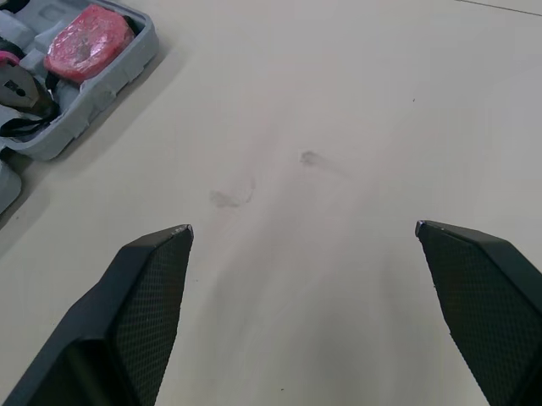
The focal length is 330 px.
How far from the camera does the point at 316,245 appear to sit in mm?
157

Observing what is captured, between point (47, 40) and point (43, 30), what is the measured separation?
0.03m

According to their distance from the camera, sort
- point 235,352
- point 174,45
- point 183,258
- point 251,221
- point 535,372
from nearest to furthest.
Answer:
point 535,372 < point 183,258 < point 235,352 < point 251,221 < point 174,45

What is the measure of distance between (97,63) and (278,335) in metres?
0.20

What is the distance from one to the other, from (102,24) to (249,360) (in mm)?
227

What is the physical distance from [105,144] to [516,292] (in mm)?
216

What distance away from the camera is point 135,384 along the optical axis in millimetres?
62

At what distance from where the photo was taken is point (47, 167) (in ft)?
0.67

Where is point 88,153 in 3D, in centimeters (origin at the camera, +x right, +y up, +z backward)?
(-11.4, 3.3, -20.5)

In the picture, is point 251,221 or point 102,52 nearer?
point 251,221

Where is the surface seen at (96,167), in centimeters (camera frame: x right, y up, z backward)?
(-10.6, 2.3, -20.0)

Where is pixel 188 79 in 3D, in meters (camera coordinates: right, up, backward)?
(-0.055, 0.085, -0.222)

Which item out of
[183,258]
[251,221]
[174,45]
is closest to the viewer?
[183,258]

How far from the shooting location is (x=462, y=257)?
0.08 m

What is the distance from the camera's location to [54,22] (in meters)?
0.25

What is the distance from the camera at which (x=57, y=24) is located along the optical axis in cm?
24.4

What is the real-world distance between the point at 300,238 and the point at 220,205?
0.151ft

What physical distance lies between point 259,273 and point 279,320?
0.92 inches

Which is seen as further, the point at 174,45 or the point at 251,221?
the point at 174,45

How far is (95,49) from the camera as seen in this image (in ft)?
0.69

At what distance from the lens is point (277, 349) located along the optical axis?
0.14 meters

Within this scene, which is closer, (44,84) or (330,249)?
(330,249)

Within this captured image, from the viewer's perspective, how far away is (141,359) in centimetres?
6.4
